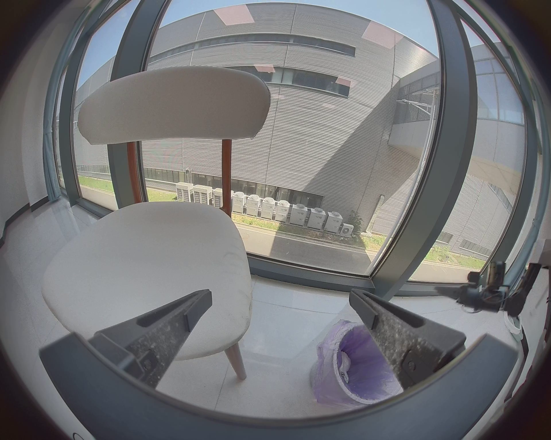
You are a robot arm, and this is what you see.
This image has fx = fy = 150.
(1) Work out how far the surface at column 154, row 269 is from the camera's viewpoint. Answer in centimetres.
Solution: 17.1 cm
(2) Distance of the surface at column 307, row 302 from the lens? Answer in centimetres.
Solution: 63.3 cm
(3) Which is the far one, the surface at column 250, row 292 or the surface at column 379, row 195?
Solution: the surface at column 379, row 195
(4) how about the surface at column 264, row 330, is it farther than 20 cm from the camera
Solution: yes
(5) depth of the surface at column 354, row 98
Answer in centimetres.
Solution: 40.0 cm
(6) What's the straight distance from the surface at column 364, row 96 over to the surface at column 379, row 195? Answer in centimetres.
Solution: 39.1 cm
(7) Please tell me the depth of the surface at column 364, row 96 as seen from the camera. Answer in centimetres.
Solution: 39.0 cm
